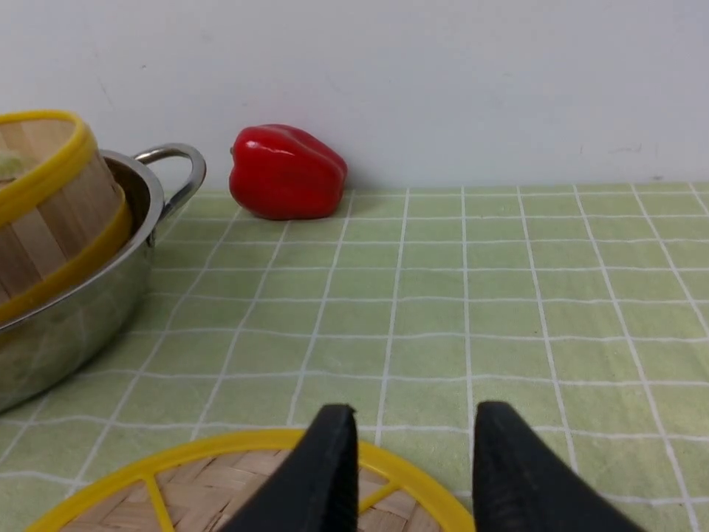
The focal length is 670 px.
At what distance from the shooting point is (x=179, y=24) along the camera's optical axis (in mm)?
543

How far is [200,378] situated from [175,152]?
7.81 inches

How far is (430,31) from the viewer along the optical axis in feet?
1.71

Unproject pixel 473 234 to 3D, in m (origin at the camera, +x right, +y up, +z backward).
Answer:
(0.092, 0.024, -0.517)

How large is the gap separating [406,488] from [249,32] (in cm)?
38.9

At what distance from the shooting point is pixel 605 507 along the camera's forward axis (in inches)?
3.12

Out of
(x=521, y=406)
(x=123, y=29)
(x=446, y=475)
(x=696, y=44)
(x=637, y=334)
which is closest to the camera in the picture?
(x=446, y=475)

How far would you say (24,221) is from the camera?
35.9 cm

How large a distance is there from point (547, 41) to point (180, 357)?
35.7 centimetres

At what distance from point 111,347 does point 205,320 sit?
0.193ft

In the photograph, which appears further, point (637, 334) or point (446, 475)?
point (637, 334)

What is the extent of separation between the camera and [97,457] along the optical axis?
349mm

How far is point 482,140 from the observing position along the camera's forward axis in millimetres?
566

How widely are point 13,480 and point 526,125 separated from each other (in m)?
0.44

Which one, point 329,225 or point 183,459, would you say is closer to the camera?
point 183,459

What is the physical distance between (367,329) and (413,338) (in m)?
0.03

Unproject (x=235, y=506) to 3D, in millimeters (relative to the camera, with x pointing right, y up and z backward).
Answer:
(-50, -102, -286)

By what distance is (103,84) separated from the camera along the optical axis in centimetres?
57.9

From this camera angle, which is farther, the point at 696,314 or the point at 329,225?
the point at 329,225

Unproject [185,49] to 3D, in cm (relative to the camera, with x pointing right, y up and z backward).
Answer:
(-13.5, 17.5, -55.4)

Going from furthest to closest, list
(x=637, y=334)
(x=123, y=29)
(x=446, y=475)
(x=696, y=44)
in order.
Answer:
(x=123, y=29) > (x=696, y=44) > (x=637, y=334) > (x=446, y=475)

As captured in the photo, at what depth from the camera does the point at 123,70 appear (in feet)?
1.87

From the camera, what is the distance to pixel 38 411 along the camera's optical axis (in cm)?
38.4
